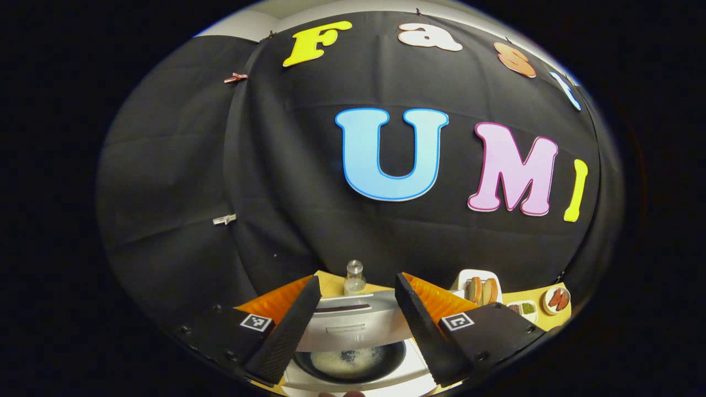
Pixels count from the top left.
Input: What distance is the spot at column 369, row 199 from the camera at?
Output: The spot at column 369, row 199 is at a depth of 524 millimetres.
Input: Distance of the spot at column 408, row 152 relative to the spot at column 494, row 236?
Output: The actual distance between the spot at column 494, row 236 and the spot at column 408, row 152 is close to 415 millimetres.
Input: I'm trying to figure out if the spot at column 501, row 203 or the spot at column 274, row 175 is closer to the camera. Which?
Output: Comparing how far the spot at column 501, row 203 and the spot at column 274, row 175 are from the camera, the nearer is the spot at column 501, row 203.
Input: What's the distance from my viewpoint to the spot at column 408, row 152?
Output: In this image, the depth of the spot at column 408, row 152 is roughly 455 millimetres.
Input: How long would a straight line from the spot at column 233, row 305 to the spot at column 274, row 175 be?
Output: Measured in 3D, the distance from the spot at column 233, row 305 to the spot at column 274, row 175 is 810 millimetres.
Input: Which object, the spot at column 459, row 210 or the spot at column 233, row 305, has more distance to the camera?
Output: Of the spot at column 459, row 210 and the spot at column 233, row 305, the one farther from the camera is the spot at column 233, row 305.
